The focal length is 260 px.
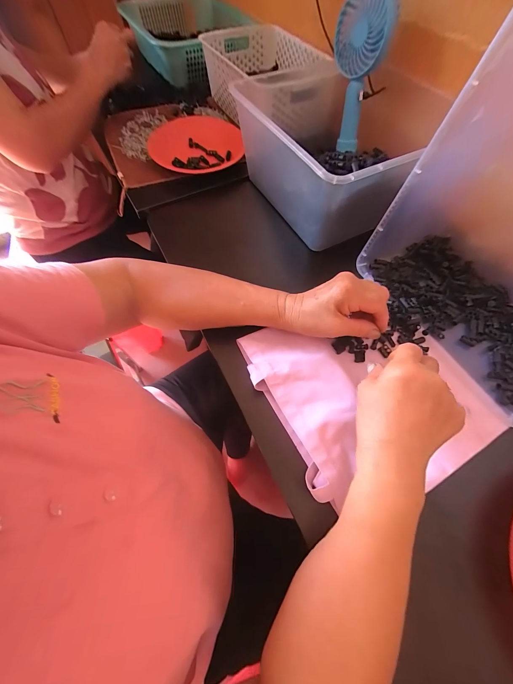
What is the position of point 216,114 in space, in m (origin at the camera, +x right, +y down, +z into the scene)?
(-0.093, -0.529, 0.611)

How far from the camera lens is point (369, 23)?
43.2cm

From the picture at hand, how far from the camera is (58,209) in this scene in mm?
624

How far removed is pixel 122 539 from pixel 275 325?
9.98 inches

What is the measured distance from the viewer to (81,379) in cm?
24.1

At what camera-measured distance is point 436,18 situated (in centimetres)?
41.0

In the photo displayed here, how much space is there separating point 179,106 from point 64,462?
78.2 cm

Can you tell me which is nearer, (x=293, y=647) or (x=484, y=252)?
(x=293, y=647)

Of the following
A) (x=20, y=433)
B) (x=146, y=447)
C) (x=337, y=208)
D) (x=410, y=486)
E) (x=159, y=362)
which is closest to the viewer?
(x=20, y=433)

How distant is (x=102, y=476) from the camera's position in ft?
0.692

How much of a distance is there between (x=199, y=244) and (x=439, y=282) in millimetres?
422

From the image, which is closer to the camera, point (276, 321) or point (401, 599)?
point (401, 599)

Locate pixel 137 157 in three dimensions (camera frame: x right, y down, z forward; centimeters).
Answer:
(-24.5, -37.9, 53.8)

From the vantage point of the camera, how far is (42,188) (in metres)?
0.601

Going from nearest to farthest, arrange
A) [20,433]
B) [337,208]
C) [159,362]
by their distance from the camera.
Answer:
[20,433] < [337,208] < [159,362]

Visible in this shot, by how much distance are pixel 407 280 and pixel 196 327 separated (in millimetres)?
323

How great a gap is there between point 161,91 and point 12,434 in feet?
2.883

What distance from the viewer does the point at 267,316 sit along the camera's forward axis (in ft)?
1.083

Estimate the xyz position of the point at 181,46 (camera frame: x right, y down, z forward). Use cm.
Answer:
(-16.9, -66.7, 59.2)

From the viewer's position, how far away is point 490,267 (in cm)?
40.3

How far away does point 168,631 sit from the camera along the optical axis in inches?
7.23

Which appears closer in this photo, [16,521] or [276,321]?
[16,521]

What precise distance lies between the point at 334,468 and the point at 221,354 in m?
0.193
